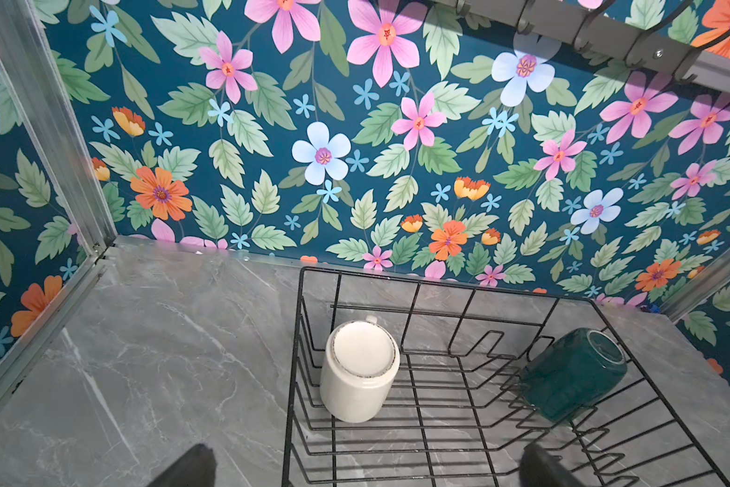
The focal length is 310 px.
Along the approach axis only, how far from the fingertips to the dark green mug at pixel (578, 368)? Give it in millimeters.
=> 232 mm
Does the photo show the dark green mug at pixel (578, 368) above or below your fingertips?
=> above
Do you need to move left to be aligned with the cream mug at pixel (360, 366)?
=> yes
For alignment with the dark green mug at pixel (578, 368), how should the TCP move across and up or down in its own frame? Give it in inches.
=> 9.9 in to the right / 6.8 in down
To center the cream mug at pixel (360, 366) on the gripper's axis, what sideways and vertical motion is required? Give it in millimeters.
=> 12 mm to the left / 133 mm down
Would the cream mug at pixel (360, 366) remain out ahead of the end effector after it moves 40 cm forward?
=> no
